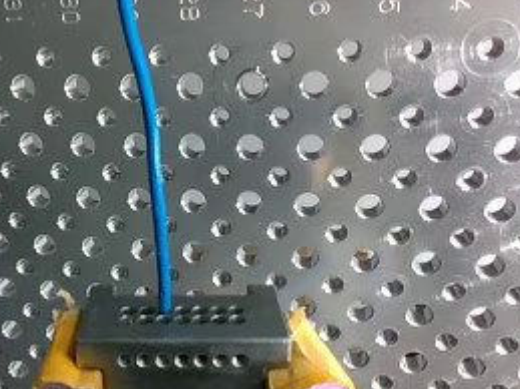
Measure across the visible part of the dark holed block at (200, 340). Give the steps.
True size ~ 4.1 cm
Edge pixels: (77, 342), (289, 339)
Size in the image = sqrt((289 - 77)**2 + (342 - 339)**2) = 212 px
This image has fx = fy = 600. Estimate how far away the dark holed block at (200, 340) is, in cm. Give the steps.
Depth = focal length * true size / size in the image = 600 * 4.1 / 212 = 11.6 cm
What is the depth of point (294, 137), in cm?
20.1
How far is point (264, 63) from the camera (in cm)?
19.3
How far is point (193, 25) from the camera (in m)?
0.193
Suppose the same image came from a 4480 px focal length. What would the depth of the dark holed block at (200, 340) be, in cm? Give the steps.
Depth = focal length * true size / size in the image = 4480 * 4.1 / 212 = 86.6 cm
